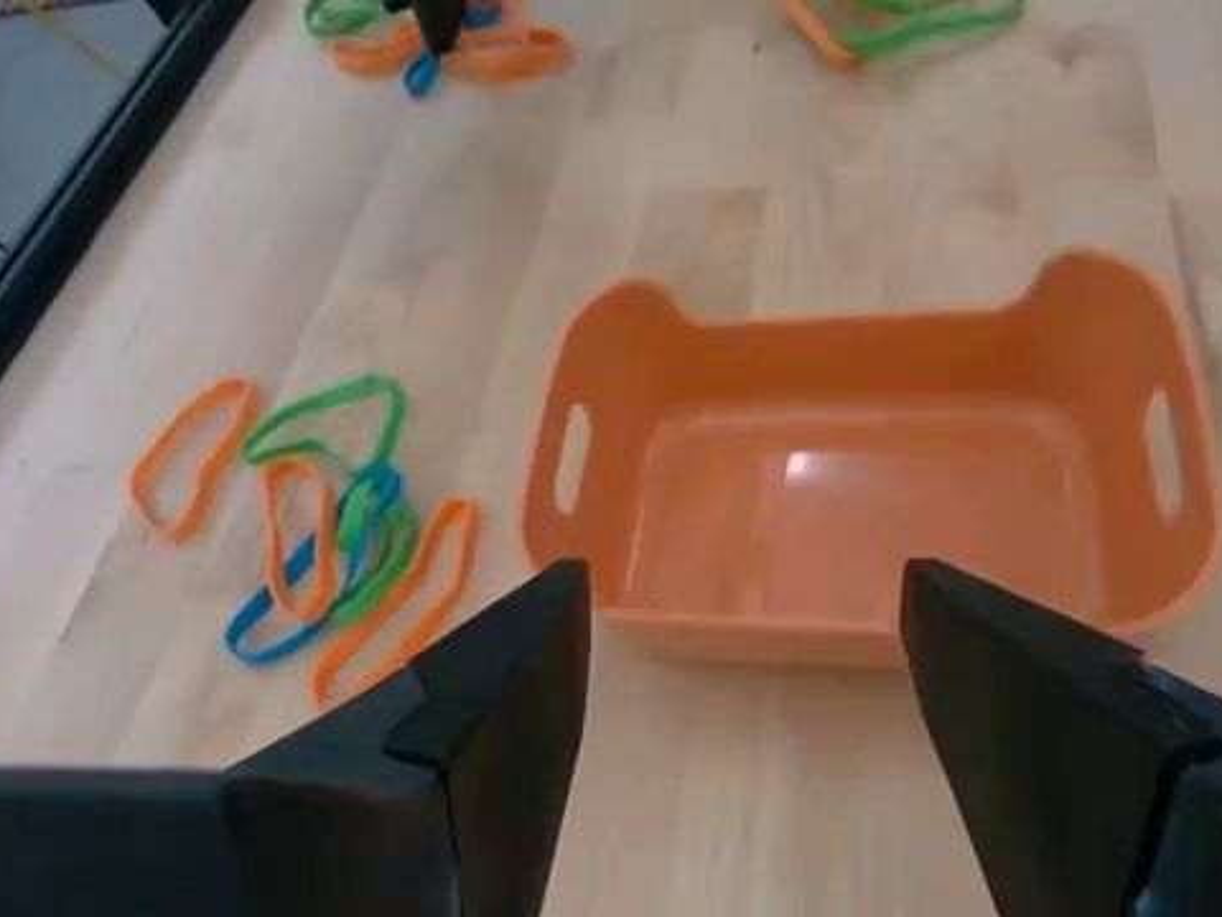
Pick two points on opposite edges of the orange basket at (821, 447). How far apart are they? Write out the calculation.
True size ≈ 15.6 cm
Opposite edges: (527, 489), (1211, 443)
Size in pixels = √((1211 - 527)² + (489 - 443)²) = 686 px
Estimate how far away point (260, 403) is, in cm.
33.0
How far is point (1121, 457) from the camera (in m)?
0.217
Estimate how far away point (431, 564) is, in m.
0.272
